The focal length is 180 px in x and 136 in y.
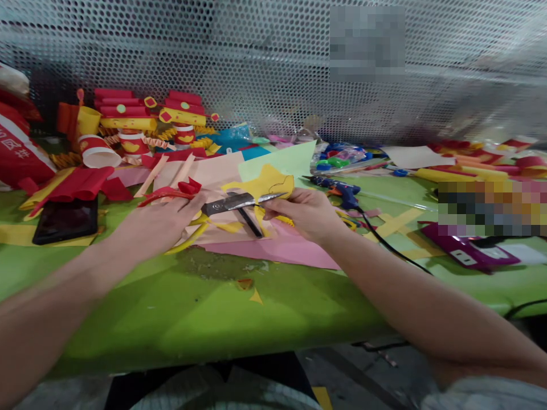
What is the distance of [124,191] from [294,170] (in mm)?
377

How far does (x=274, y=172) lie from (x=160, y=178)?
26.1cm

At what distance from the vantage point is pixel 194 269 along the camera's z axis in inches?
8.53

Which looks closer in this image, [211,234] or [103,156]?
[211,234]

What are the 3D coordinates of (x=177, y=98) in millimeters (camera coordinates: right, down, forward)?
(-223, -336, 385)

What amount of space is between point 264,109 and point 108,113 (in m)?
0.417

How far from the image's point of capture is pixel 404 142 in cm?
89.5

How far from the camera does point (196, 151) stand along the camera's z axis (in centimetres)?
45.4

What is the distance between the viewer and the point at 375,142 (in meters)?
0.812

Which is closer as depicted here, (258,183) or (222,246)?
(258,183)

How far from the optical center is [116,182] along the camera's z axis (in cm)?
29.2

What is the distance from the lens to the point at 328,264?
0.294m

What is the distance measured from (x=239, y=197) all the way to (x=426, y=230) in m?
0.379

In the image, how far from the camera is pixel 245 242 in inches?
10.92

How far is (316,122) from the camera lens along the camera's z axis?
2.175 feet

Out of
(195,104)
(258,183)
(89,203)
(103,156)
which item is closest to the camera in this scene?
(258,183)

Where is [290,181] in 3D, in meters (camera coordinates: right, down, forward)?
(0.018, -0.037, 0.231)

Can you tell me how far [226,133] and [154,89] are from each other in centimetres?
22.3

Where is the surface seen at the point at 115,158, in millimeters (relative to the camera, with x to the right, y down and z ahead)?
(-350, -143, 326)

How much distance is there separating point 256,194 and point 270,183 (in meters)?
0.023

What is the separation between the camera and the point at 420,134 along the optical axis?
0.909m

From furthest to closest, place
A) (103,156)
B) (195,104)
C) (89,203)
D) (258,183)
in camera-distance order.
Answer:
(195,104) → (103,156) → (89,203) → (258,183)
